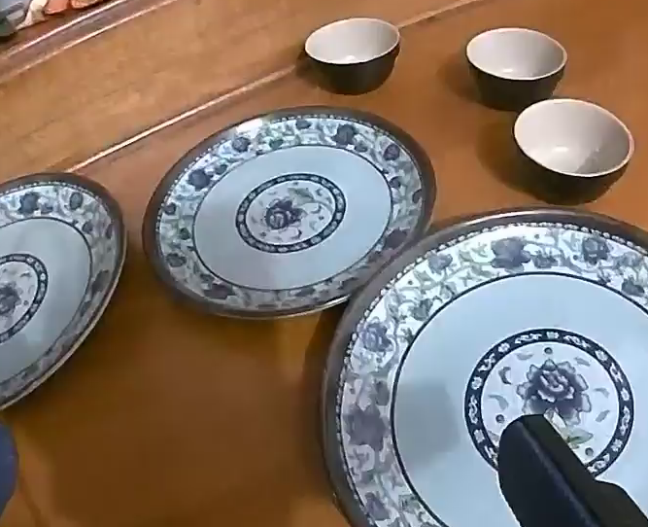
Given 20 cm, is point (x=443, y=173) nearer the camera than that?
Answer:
no
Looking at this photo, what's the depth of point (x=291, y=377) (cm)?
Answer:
That's 24.6 cm.
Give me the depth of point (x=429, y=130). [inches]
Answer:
Close to 13.1 in.
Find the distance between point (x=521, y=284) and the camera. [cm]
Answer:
Roughly 24.8 cm from the viewpoint.
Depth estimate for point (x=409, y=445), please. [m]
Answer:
Around 0.212 m.
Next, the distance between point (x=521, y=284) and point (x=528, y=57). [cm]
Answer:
I get 16.4 cm.
